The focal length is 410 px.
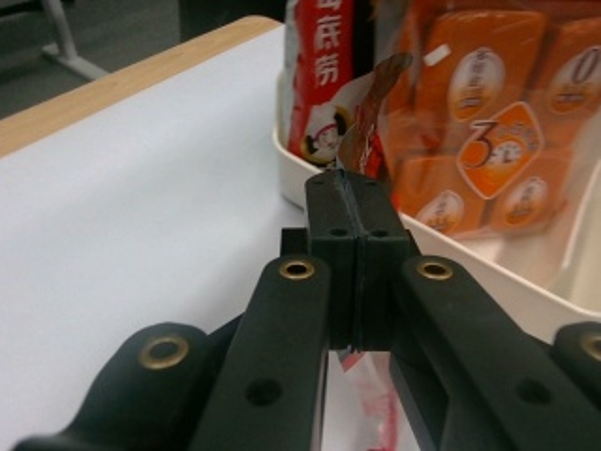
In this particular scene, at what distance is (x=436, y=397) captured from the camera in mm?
70

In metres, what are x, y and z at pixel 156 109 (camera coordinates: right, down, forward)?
(-0.129, -0.104, 0.369)

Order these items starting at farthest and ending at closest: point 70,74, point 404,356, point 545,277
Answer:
point 70,74, point 545,277, point 404,356

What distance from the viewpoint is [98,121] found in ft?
1.152

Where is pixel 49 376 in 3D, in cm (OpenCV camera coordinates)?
(-12.6, 7.6, 20.7)

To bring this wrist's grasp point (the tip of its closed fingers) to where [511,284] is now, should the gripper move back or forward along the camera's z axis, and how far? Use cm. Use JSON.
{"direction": "forward", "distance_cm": 10.2}

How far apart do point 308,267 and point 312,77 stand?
181mm

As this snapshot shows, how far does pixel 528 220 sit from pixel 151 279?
253 millimetres

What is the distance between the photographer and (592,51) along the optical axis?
0.681 ft

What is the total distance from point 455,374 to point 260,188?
0.266 meters

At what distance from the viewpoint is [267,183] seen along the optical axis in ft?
1.042

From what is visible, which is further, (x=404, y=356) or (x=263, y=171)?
(x=263, y=171)

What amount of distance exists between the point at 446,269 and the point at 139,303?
205 mm

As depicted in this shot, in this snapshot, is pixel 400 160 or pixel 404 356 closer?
pixel 404 356

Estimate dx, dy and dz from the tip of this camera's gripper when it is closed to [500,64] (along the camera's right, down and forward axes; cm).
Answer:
(9.2, -7.6, 9.3)

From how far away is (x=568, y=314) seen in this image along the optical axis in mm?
199

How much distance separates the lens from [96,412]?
2.03 inches

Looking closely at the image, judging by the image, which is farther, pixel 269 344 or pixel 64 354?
pixel 64 354

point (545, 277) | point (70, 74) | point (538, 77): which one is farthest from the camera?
point (70, 74)

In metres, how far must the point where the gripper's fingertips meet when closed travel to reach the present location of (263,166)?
0.230

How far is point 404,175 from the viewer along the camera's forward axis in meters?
0.234

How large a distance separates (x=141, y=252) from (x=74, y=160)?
0.111 meters

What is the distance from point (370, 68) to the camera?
0.253 metres

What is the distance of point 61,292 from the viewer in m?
0.240

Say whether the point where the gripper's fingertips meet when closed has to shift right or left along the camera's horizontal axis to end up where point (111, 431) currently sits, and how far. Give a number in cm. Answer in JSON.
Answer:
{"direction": "left", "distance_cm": 3.1}

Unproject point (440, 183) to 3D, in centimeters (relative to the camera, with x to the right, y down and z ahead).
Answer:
(8.2, -2.5, 23.6)
